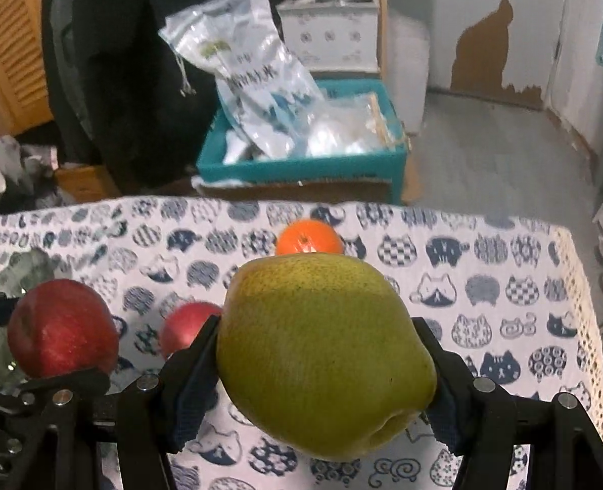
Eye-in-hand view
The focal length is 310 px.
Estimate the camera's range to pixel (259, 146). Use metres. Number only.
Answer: 0.529
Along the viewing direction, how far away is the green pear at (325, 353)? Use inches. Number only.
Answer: 3.4
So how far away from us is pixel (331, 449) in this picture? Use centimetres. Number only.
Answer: 8.2
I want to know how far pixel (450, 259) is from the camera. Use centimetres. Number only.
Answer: 30.5
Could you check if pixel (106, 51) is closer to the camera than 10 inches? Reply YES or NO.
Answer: NO
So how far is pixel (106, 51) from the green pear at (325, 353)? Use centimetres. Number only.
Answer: 65.0
